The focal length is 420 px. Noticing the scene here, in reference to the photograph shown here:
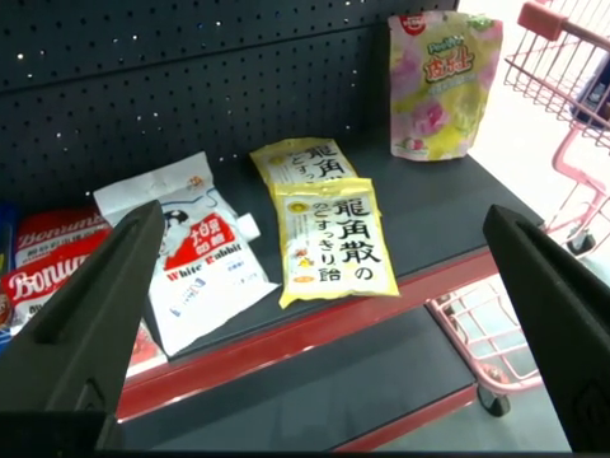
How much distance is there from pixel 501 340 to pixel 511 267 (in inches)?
37.90

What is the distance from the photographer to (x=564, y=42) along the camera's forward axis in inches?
20.95

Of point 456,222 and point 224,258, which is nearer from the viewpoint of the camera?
point 224,258

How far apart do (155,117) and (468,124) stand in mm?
443

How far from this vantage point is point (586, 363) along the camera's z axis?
84mm

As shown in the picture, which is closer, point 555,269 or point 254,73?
point 555,269

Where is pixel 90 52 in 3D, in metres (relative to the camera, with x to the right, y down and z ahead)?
(-0.237, -0.194, 0.455)

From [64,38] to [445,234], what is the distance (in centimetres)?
49.4

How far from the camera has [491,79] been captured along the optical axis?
61.0 centimetres

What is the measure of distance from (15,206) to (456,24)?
63.4 cm

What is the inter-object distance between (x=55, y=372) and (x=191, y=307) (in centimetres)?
37.4

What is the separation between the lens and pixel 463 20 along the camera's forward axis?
57.7cm

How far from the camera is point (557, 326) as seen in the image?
94 mm

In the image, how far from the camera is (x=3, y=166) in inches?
19.46

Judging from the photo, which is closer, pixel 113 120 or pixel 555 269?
pixel 555 269

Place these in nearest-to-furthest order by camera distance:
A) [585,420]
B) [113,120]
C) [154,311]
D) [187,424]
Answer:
[585,420] < [154,311] < [113,120] < [187,424]

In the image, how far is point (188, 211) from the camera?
488 mm

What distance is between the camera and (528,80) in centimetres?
59.1

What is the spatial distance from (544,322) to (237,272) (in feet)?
1.253

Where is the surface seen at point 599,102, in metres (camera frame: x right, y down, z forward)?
(0.364, -0.157, 0.525)

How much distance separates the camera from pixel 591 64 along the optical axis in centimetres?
54.2

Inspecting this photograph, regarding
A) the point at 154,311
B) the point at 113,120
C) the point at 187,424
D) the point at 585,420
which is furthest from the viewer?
the point at 187,424

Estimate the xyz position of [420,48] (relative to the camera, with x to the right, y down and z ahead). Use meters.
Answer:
(0.154, -0.242, 0.569)
